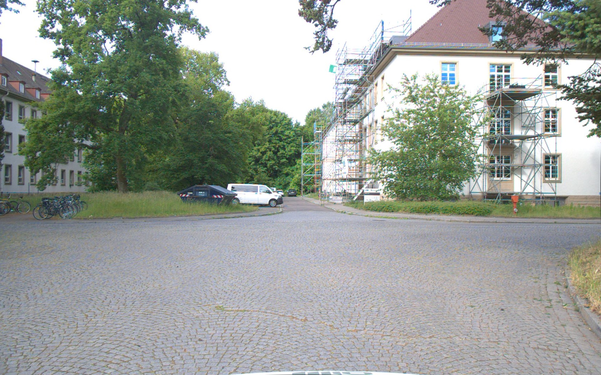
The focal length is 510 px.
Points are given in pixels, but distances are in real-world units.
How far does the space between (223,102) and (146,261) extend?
6243cm

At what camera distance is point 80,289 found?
7.66 meters

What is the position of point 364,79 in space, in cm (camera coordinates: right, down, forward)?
(548, -923, 4671)

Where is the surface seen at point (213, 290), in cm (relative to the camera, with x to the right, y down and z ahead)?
(-136, 149, 744)

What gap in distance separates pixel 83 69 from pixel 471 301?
44.9 m

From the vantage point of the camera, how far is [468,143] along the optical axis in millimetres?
32677

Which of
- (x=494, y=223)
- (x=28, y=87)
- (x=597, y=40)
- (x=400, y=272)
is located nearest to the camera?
(x=597, y=40)

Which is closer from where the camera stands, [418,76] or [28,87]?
[418,76]

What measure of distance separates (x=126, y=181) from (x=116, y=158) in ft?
7.67

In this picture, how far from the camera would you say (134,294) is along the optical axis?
7179 millimetres

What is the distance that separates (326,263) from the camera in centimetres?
1027

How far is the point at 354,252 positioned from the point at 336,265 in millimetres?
2255

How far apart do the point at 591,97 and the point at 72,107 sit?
1709 inches

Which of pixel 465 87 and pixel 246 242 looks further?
pixel 465 87

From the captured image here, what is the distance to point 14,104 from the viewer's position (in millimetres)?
58782

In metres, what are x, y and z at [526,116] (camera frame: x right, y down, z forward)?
(17.70, -5.16, 40.38)

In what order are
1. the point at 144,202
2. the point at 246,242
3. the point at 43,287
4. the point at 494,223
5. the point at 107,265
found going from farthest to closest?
1. the point at 144,202
2. the point at 494,223
3. the point at 246,242
4. the point at 107,265
5. the point at 43,287

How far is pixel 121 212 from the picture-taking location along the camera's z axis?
1072 inches

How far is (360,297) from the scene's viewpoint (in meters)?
7.09

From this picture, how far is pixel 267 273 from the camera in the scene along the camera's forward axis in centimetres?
898

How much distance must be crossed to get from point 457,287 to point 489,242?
789cm

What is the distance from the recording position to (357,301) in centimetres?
684
